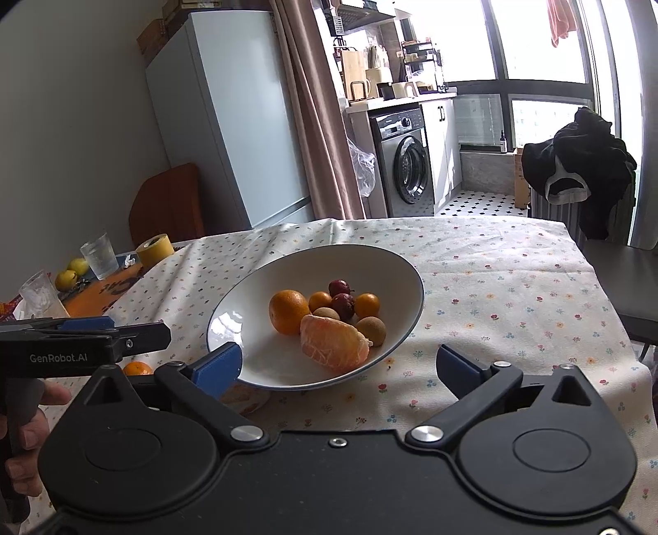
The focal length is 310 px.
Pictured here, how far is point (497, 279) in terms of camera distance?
0.300 m

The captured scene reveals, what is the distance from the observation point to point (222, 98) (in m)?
0.881

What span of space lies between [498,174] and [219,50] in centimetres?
233.0

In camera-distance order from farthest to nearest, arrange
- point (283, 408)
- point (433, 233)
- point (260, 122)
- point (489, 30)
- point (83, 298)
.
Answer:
point (489, 30)
point (260, 122)
point (83, 298)
point (433, 233)
point (283, 408)

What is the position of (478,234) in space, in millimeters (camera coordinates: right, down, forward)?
(197, -51, 396)

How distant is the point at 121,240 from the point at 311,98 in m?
1.055

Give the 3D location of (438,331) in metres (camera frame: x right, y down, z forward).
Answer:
(0.090, 0.054, 0.260)

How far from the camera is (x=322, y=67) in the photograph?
109.0 cm

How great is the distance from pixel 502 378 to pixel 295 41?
4.431 feet

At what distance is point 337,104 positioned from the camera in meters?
1.175

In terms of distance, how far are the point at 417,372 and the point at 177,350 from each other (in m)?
0.262

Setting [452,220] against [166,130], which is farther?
[166,130]

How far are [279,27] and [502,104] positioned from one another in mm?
2018

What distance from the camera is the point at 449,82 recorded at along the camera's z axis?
2218 millimetres

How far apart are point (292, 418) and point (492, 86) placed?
2.793 m

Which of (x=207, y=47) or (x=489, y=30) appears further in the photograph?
(x=489, y=30)

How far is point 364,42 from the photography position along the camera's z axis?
6.812 feet

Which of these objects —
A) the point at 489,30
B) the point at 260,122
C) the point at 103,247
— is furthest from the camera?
the point at 489,30

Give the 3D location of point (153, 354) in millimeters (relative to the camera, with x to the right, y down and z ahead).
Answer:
(-219, 99, 308)

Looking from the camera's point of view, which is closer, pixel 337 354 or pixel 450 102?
pixel 337 354

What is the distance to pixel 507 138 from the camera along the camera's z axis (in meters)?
2.180

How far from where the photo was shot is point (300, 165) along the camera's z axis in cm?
121.6

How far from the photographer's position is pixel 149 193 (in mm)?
1146
